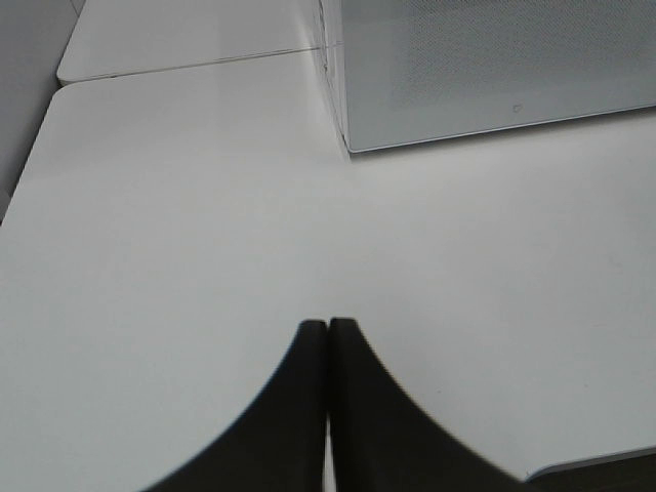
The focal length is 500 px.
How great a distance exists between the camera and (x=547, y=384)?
365 millimetres

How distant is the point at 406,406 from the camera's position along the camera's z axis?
80 mm

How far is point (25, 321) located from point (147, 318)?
0.109 m

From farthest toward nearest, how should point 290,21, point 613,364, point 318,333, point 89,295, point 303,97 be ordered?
1. point 290,21
2. point 303,97
3. point 89,295
4. point 613,364
5. point 318,333

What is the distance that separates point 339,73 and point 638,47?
283 millimetres

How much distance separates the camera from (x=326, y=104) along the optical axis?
620 mm

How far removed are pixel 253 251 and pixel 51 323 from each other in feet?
0.597

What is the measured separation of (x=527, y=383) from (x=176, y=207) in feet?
1.187

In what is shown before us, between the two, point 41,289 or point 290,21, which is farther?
point 290,21

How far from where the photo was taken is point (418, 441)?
0.229 ft

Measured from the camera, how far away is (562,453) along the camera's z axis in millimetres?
335

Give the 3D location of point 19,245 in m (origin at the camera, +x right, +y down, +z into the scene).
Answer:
(-0.304, 0.022, 0.507)

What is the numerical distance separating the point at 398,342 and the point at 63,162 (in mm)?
441

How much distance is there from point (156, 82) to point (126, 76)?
5.2 cm

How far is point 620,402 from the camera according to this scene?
0.352 metres

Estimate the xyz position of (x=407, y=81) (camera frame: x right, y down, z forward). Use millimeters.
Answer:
(77, -135, 481)

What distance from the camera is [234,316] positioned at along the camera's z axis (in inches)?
16.84

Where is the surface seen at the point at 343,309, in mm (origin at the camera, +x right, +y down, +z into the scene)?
(15, 71, 423)

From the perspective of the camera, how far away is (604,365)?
0.370 metres

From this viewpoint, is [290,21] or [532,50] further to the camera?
[290,21]

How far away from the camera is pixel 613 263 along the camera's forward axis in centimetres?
42.7

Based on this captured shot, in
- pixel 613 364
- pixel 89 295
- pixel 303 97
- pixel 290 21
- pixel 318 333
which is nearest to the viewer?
pixel 318 333

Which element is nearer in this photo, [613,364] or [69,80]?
[613,364]
